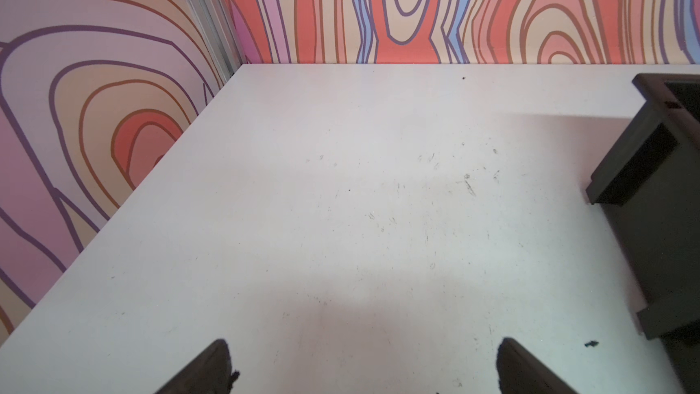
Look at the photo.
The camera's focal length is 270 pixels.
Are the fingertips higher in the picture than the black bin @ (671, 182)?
No.
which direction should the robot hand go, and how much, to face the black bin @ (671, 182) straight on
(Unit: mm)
Right by 168 millimetres / up by 30 millimetres.
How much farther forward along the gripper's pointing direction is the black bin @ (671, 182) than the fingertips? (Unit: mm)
Roughly 72 millimetres.
